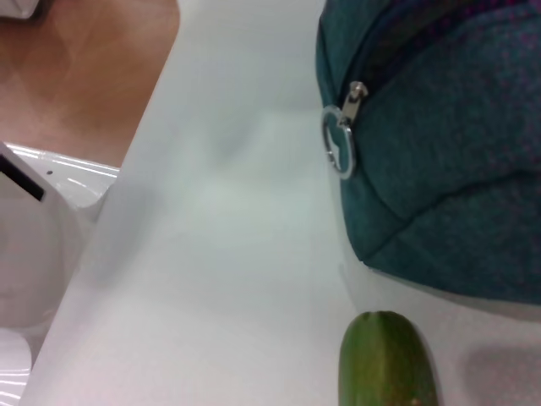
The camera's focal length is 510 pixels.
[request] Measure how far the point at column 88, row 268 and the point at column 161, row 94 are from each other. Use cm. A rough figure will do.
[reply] 11
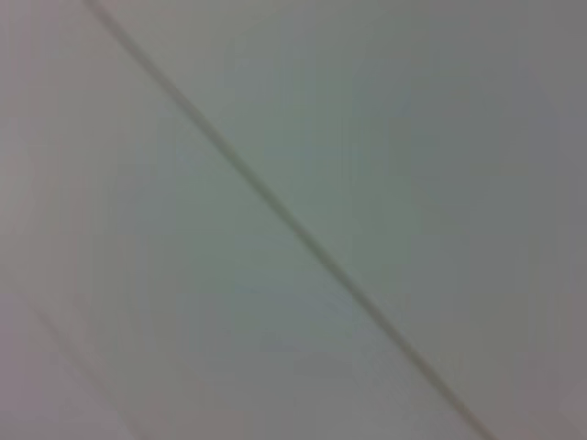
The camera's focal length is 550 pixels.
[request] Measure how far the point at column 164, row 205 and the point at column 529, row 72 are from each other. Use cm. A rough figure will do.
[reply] 30
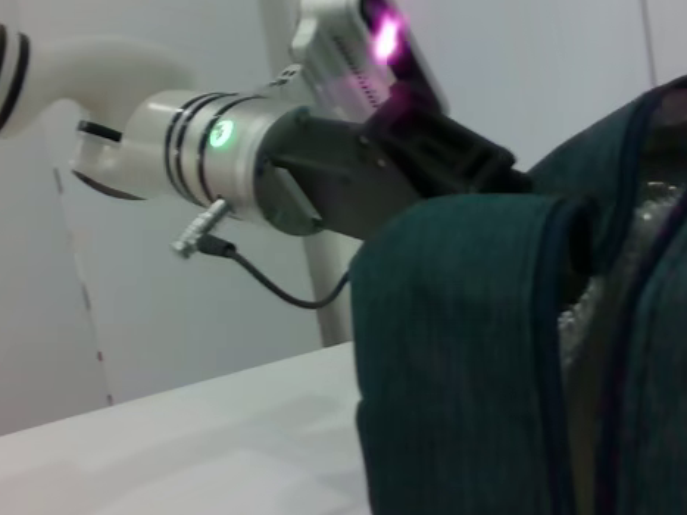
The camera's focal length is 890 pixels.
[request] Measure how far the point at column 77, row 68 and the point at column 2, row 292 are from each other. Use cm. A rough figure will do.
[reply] 119
